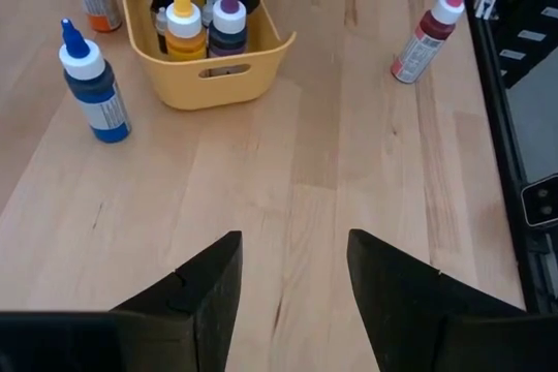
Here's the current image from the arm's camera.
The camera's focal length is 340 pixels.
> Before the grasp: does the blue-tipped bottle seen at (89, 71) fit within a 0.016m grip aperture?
Nope
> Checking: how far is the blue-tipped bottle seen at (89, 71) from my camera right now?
Approx. 0.242m
